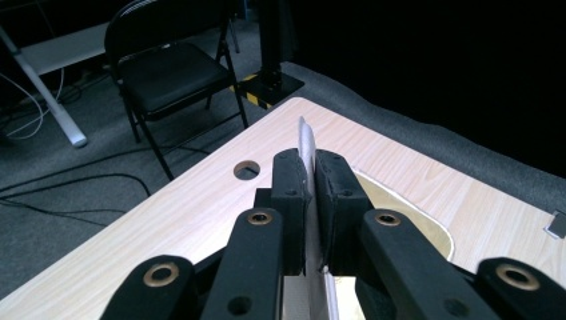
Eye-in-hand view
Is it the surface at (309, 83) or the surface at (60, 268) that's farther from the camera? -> the surface at (309, 83)
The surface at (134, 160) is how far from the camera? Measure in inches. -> roughly 57.5 inches
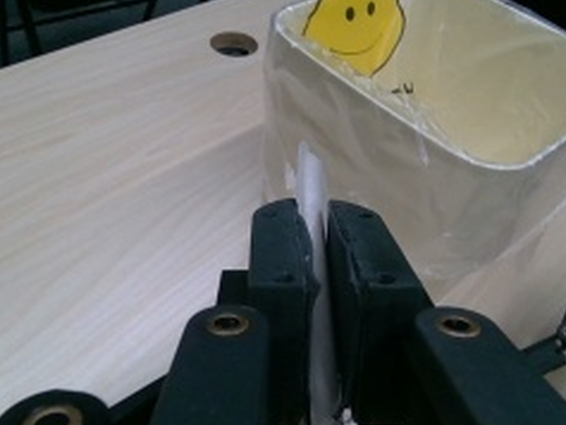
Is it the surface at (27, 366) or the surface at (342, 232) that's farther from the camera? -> the surface at (27, 366)
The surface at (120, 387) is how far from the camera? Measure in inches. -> roughly 11.0 inches
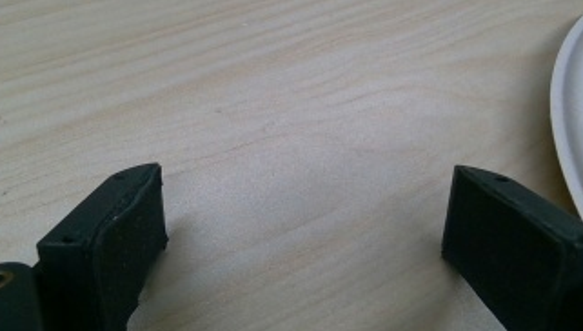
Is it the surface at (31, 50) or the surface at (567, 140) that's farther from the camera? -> the surface at (31, 50)
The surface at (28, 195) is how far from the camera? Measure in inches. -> roughly 4.2 inches
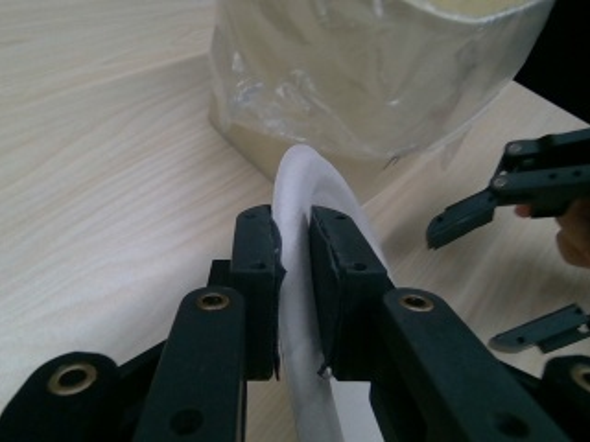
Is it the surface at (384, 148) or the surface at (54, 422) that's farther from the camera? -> the surface at (384, 148)
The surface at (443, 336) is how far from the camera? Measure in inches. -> roughly 2.5 inches
